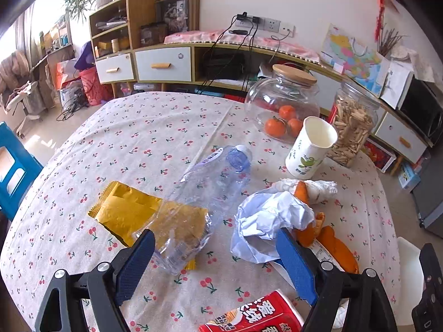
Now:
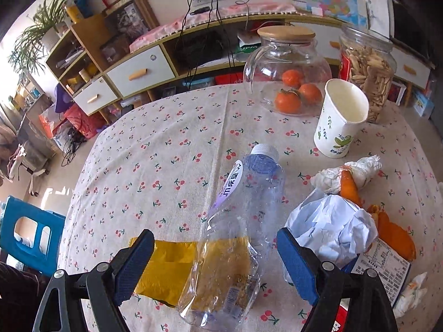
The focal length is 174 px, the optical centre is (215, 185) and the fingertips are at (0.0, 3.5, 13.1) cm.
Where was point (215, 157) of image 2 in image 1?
[202, 146]
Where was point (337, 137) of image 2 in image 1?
[302, 157]
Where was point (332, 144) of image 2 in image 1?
[298, 163]
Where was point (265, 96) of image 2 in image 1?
[258, 117]
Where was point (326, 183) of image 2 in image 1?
[284, 188]
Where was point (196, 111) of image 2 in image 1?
[200, 111]
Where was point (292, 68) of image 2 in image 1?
[289, 104]
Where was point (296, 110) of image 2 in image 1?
[279, 136]
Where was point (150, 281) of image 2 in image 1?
[116, 215]
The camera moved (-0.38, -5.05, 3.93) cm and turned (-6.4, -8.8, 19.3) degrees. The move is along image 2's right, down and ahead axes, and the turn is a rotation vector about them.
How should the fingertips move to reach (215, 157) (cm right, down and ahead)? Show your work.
Match in image 1: (202, 146)
Lens distortion: small
Corrected for the turn = (202, 146) rotated by (6.4, 8.8, -19.3) degrees = (213, 128)
Parallax in y = 128 - 157 = -29 px
Pixels from centre = 128 - 185 = -57 px
Depth = (focal length × move down - pixels from centre × move ahead) / parallax = (174 × (-5.05) - (-57) × 3.93) / (-29) = (-878.7 - (-224.01)) / (-29) = -654.69 / (-29) = 22.6 cm
Right of the camera = (x - centre x) × depth / focal length = (215 - 215) × 22.6 / 174 = 0.0 cm
Down from the camera = (y - centre y) × depth / focal length = (157 - 185) × 22.6 / 174 = -3.6 cm
From the fingertips = (right, down, depth) - fingertips = (0.0, -3.6, 22.6) - (0.0, 3.5, 13.1) = (0.0, -7.1, 9.5) cm
Between the fingers? no
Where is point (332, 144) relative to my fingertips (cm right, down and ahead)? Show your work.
Match in image 1: (298, 163)
Lens distortion: large, but it has little effect on this depth
Corrected for the turn = (298, 163) rotated by (6.4, 8.8, -19.3) degrees = (319, 106)
Parallax in y = 106 - 144 = -38 px
Pixels from centre = 106 - 185 = -79 px
Depth = (focal length × move down - pixels from centre × move ahead) / parallax = (174 × (-5.05) - (-79) × 3.93) / (-38) = (-878.7 - (-310.47)) / (-38) = -568.23 / (-38) = 15.0 cm
Right of the camera ≈ 12.4 cm
Down from the camera ≈ -4.4 cm
From the fingertips = (right, down, depth) - fingertips = (12.4, -4.4, 15.0) - (0.0, 3.5, 13.1) = (12.4, -7.9, 1.9) cm
Between the fingers? no
